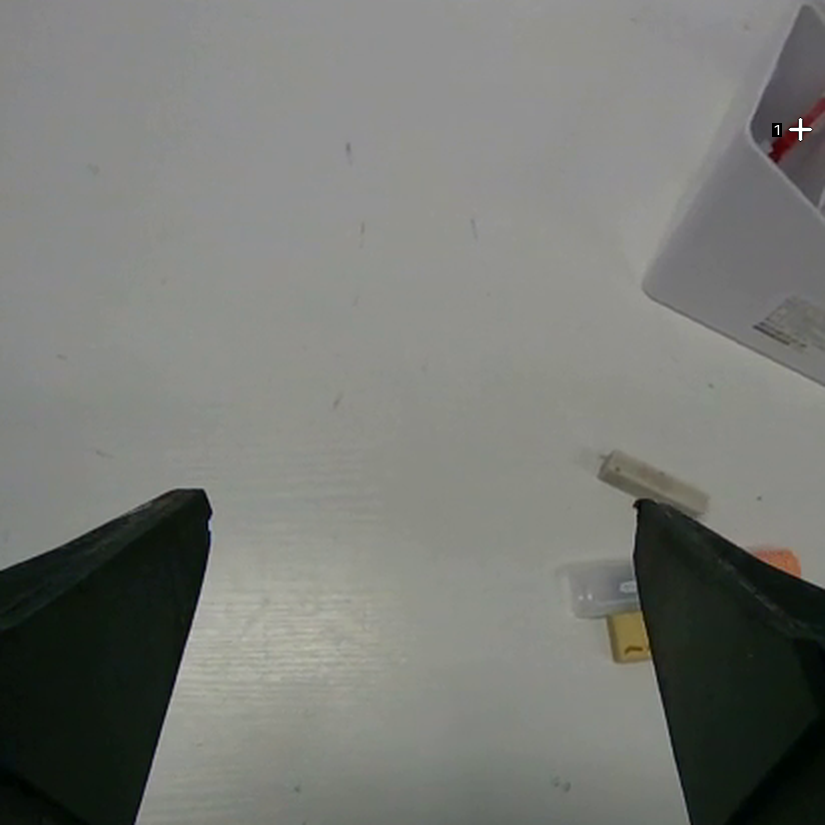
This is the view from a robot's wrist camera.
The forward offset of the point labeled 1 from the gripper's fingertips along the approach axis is 0.283 metres.
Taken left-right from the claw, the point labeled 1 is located 0.180 metres right.
